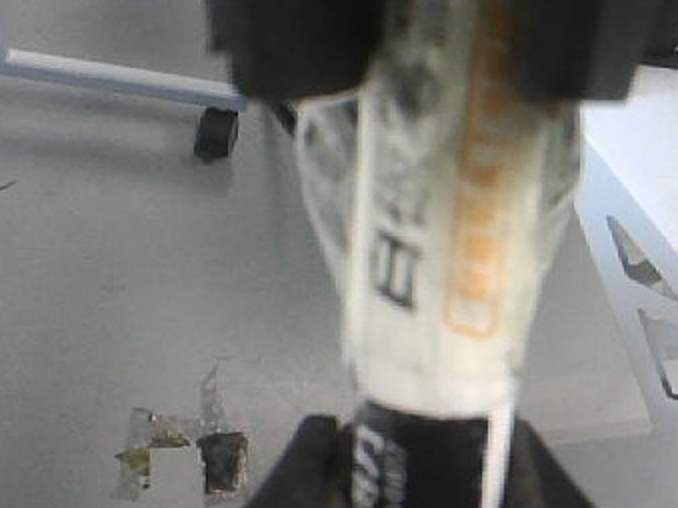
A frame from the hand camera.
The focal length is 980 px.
[request] Does point <495, 47> lie farther from the camera than point <517, 425>? Reply YES or NO.
[reply] NO
[request] Check whether the distance from the camera to point <455, 341> is below 5 inches. Reply YES or NO.
[reply] YES
[request] Tell me: point <205, 47> or point <419, 47>, which is nearer the camera?
[reply] point <419, 47>
[request] Camera distance of point <165, 225>? Answer in inches.
[reply] 48.4
